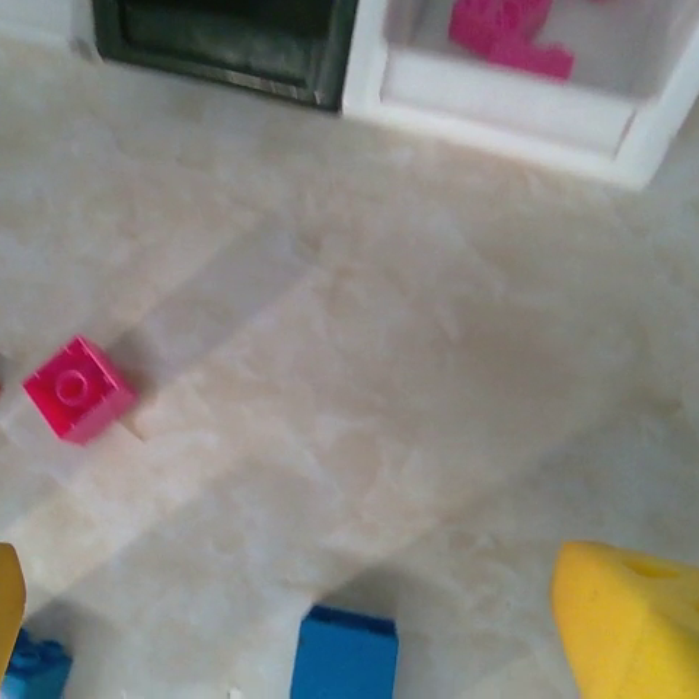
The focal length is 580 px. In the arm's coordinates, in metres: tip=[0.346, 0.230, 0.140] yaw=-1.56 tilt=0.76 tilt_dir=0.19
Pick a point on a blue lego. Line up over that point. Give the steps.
Blue lego: at (347, 651)
Where the gripper would land: (345, 547)
Gap right in the image ~ 0.002 m
Gap up in the image ~ -0.030 m
Image right, in the arm's axes = (cos(yaw), sin(yaw)) = (cos(-1.56), sin(-1.56)) = (0.011, -1.000)
Image up, in the arm's axes = (-sin(yaw), cos(yaw)) = (1.000, 0.011)
Move = gap right * image right + gap up * image up = 0.002 * (0.011, -1.000) + (-0.030) * (1.000, 0.011) = (-0.030, -0.002) m
Goal = tip + move = (0.346, 0.230) + (-0.030, -0.002) = (0.316, 0.228) m
Distance to move = sqrt((-0.030)**2 + (-0.002)**2) = 0.030 m
Already lined up (within 0.02 m)? 0.030 >= 0.02, so no
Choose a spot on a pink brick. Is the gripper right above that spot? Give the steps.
Pink brick: at (482, 22)
Where the gripper would land: (345, 547)
Gap right in the image ~ 0.069 m
Gap up in the image ~ 0.216 m
Image right, in the arm's axes = (cos(yaw), sin(yaw)) = (cos(-1.56), sin(-1.56)) = (0.011, -1.000)
Image up, in the arm's axes = (-sin(yaw), cos(yaw)) = (1.000, 0.011)
Move = gap right * image right + gap up * image up = 0.069 * (0.011, -1.000) + 0.216 * (1.000, 0.011) = (0.217, -0.067) m
Goal = tip + move = (0.346, 0.230) + (0.217, -0.067) = (0.563, 0.163) m
Distance to move = sqrt(0.217**2 + (-0.067)**2) = 0.227 m
Lined up (within 0.02 m)? 0.227 >= 0.02, so no
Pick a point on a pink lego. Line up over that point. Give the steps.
Pink lego: at (77, 389)
Where the gripper would land: (345, 547)
Gap right in the image ~ -0.104 m
Gap up in the image ~ 0.062 m
Image right, in the arm's axes = (cos(yaw), sin(yaw)) = (cos(-1.56), sin(-1.56)) = (0.011, -1.000)
Image up, in the arm's axes = (-sin(yaw), cos(yaw)) = (1.000, 0.011)
Move = gap right * image right + gap up * image up = -0.104 * (0.011, -1.000) + 0.062 * (1.000, 0.011) = (0.061, 0.105) m
Goal = tip + move = (0.346, 0.230) + (0.061, 0.105) = (0.407, 0.335) m
Distance to move = sqrt(0.061**2 + 0.105**2) = 0.121 m
Already lined up (within 0.02 m)? 0.121 >= 0.02, so no
